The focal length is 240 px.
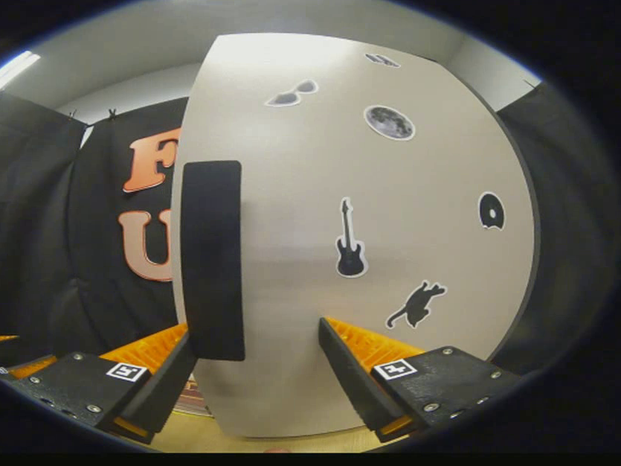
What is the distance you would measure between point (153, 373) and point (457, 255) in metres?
0.24

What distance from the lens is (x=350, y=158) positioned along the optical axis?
0.600 feet

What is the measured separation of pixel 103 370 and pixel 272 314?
0.12 m

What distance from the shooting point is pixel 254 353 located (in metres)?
0.16

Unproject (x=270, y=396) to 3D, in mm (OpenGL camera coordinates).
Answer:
(-24, -158, -156)

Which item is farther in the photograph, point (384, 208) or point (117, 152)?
point (117, 152)

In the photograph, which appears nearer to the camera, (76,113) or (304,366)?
(304,366)

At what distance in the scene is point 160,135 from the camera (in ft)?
2.29

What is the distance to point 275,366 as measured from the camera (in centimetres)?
15.8

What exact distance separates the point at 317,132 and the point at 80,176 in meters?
1.01

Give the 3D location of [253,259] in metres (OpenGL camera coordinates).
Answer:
(-0.040, -0.021, -0.162)

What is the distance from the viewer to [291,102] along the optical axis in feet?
0.60

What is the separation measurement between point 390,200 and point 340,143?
6.6 cm

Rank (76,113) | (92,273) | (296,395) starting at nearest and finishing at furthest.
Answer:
(296,395), (92,273), (76,113)

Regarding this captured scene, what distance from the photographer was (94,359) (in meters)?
0.05

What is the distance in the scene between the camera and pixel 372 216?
180mm

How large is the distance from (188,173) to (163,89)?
1526 mm

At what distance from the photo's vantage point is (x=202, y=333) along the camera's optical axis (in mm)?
114

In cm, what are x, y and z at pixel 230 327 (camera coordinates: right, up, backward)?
(-4.3, -6.1, -11.8)

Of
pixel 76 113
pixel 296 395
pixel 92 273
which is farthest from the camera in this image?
pixel 76 113

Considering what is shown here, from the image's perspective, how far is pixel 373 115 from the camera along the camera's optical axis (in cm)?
19.3

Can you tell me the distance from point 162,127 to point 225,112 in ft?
2.67
